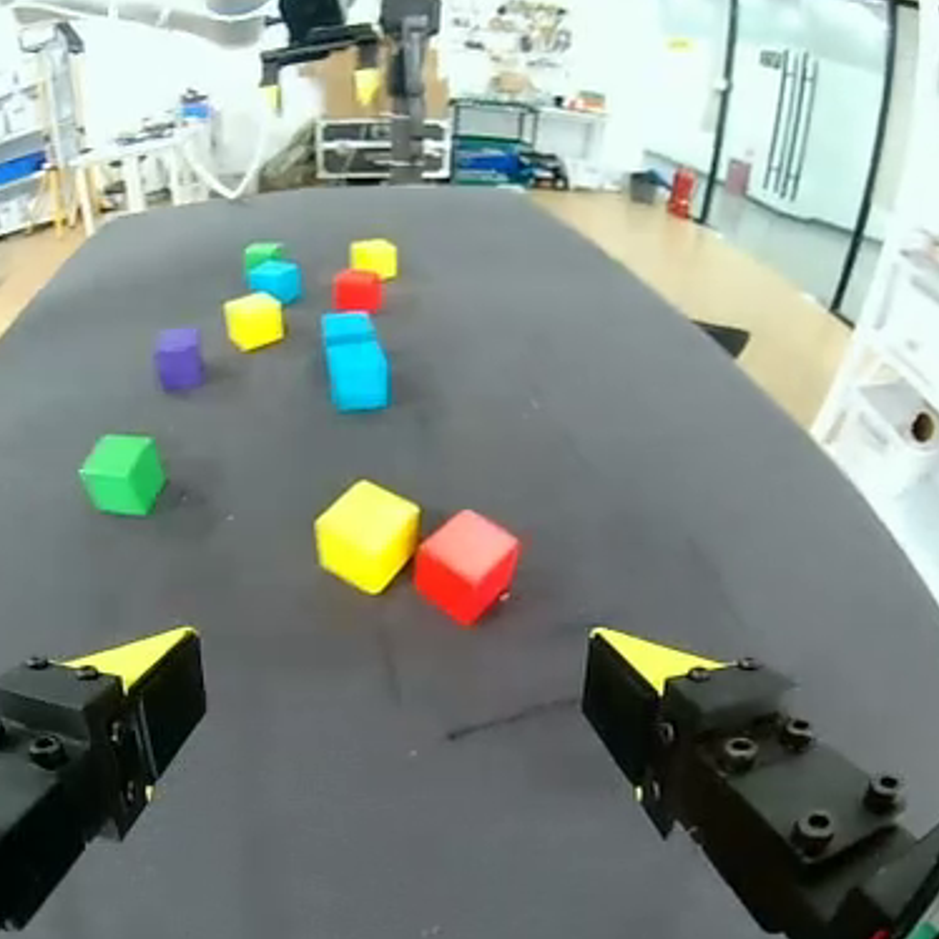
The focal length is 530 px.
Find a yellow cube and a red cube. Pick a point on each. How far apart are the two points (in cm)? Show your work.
Yellow cube: pixel (365, 533), depth: about 21.0 cm
Red cube: pixel (465, 558), depth: about 20.1 cm
Gap across the image: about 4.0 cm
Depth gap = 21.0 - 20.1 = 0.9 cm
Straight-line distance = sqrt(gap across the image^2 + depth gap^2) = sqrt(4.0^2 + 0.9^2) = 4.1 cm
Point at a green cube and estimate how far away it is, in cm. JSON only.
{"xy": [121, 475], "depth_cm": 22.9}
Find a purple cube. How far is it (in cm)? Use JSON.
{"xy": [182, 370], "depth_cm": 32.7}
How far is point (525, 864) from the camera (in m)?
0.135
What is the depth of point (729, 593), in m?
0.222
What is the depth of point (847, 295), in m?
2.573
